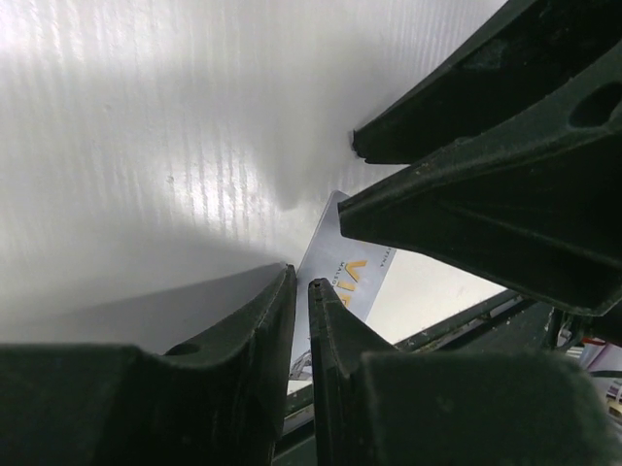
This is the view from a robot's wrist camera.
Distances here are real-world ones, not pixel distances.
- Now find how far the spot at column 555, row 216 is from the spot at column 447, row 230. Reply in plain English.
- Roughly 2.9 centimetres.
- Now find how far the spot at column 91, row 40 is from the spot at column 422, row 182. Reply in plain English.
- Roughly 9.1 centimetres.
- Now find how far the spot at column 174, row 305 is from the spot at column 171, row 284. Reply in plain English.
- Roughly 0.8 centimetres.
